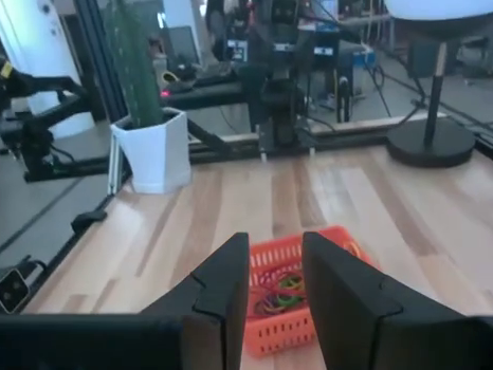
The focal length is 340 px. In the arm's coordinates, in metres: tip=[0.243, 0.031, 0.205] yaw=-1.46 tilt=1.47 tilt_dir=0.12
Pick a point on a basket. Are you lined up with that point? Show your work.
Basket: at (278, 332)
Going straight down, the gripper lands: below the picture
Gap right in the picture ≈ 0.001 m
Gap up in the picture ≈ 0.126 m
Picture right, in the arm's axes = (cos(yaw), sin(yaw)) = (cos(-1.46), sin(-1.46)) = (0.111, -0.994)
Picture up, in the arm's axes = (-sin(yaw), cos(yaw)) = (0.994, 0.111)
Move = gap right × picture right + gap up × picture up = 0.001 × (0.111, -0.994) + 0.126 × (0.994, 0.111) = (0.125, 0.013) m
Goal = tip + move = (0.243, 0.031) + (0.125, 0.013) = (0.368, 0.044) m
Length of the move = √(0.125² + 0.013²) = 0.126 m
Lined up (within 0.02 m)? 0.126 ≥ 0.02, so no
